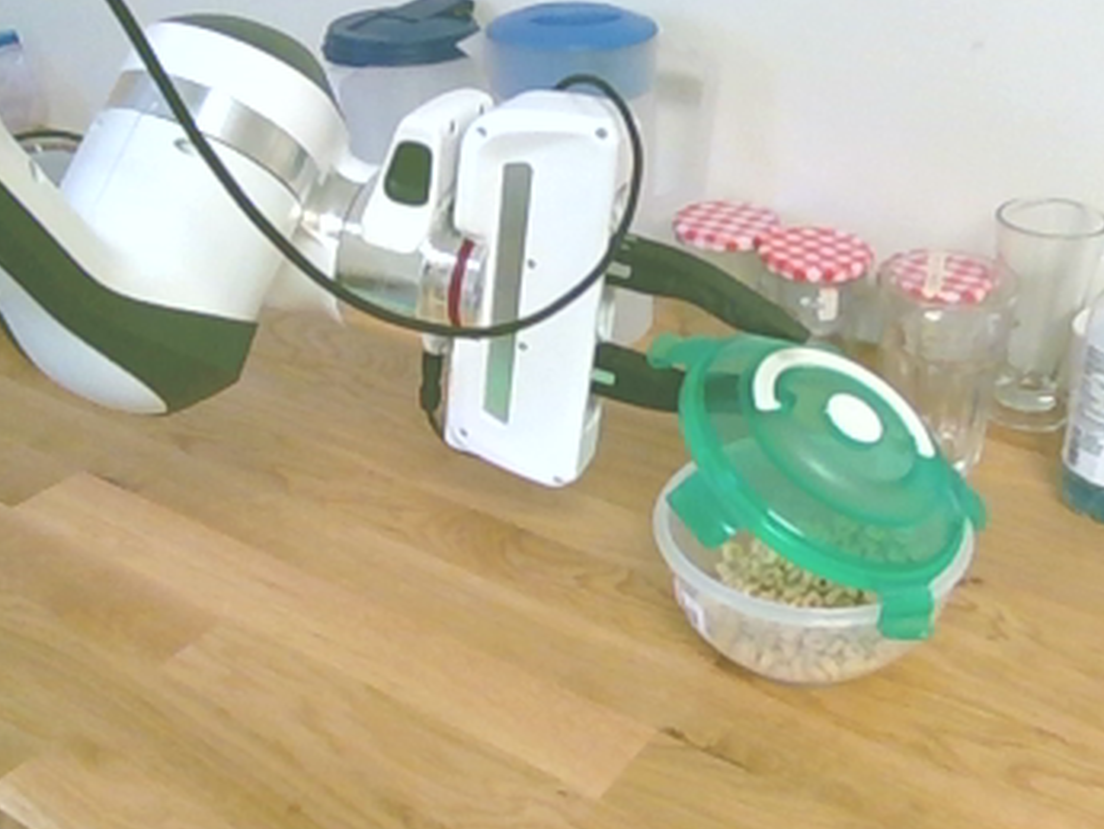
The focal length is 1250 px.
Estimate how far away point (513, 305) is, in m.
0.610
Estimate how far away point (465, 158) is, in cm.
57.2
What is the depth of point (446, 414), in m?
0.654
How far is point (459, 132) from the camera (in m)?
0.568
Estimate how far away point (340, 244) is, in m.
0.596
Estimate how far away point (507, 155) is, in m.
0.574
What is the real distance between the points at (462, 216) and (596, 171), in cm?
6.9
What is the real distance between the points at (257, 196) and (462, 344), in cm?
13.3
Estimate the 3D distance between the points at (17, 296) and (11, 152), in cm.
6.5
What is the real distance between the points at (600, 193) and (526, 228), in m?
0.042
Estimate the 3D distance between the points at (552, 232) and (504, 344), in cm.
7.0
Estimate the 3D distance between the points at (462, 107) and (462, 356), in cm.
12.5
